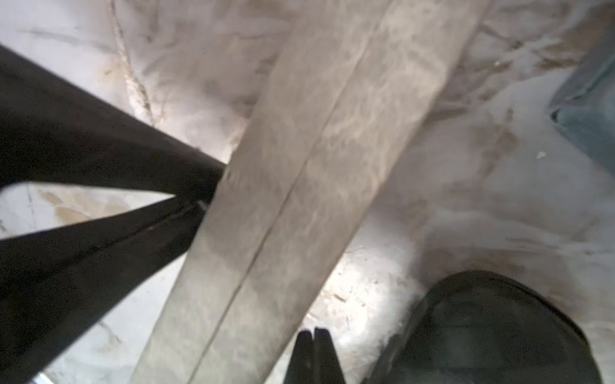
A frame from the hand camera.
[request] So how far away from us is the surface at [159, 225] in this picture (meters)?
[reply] The depth is 0.090m.
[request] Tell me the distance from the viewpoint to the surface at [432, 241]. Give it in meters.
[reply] 0.132m.
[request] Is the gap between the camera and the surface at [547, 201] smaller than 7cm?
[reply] no
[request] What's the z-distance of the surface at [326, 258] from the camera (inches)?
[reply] Depth: 2.9in.
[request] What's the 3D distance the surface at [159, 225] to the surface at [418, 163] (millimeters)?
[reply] It's about 96mm.
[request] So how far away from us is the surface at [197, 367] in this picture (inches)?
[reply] Depth: 3.5in.
